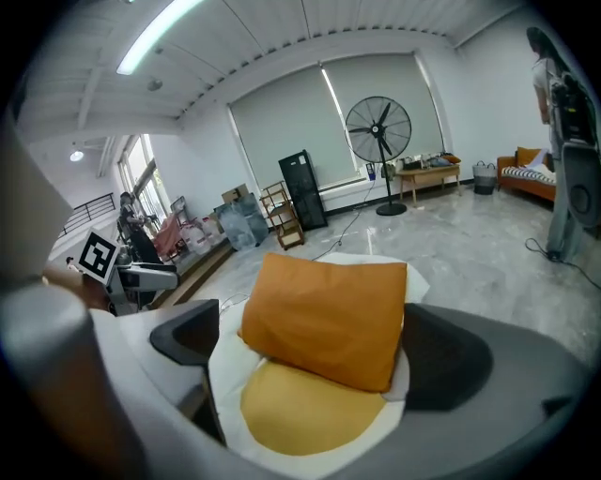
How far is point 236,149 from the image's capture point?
2.154 m

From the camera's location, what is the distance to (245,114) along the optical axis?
1.974 meters

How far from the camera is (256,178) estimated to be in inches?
97.50

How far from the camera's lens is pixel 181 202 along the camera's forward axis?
2527 mm

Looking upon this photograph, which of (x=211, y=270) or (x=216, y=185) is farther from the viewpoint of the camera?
(x=216, y=185)

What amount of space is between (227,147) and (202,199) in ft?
4.114

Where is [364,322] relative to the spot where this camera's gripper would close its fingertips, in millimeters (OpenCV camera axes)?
(163, 163, 212)

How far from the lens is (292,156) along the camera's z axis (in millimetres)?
1669

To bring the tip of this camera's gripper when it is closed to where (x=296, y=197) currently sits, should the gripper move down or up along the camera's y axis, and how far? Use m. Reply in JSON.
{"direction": "up", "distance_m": 0.621}

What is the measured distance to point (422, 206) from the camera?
155.5cm

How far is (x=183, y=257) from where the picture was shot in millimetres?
2165

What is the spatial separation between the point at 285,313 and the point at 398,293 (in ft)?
1.072

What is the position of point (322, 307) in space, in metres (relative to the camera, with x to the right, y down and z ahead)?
(0.051, 0.193, 0.367)

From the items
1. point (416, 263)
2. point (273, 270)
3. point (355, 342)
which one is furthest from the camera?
point (416, 263)

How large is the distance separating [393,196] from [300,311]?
241.5cm

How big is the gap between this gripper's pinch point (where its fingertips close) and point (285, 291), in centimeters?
35.7

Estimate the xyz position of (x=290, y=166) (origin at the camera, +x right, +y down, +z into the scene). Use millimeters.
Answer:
(-176, -942, 1732)

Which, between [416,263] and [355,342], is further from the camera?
[416,263]

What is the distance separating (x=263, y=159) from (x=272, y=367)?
9.033 ft

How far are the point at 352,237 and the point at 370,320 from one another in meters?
1.242

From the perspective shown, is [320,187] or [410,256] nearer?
[410,256]

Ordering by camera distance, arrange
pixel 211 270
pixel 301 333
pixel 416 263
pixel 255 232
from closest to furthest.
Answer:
1. pixel 301 333
2. pixel 416 263
3. pixel 211 270
4. pixel 255 232

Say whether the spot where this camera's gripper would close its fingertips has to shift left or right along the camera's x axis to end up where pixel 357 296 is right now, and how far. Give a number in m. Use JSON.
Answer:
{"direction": "right", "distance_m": 0.155}

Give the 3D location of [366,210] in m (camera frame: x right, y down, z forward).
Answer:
(0.976, -0.435, 2.086)

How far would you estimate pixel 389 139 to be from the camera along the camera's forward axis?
4.196 ft

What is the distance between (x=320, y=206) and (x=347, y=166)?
0.976m

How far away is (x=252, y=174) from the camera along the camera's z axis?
7.949 feet
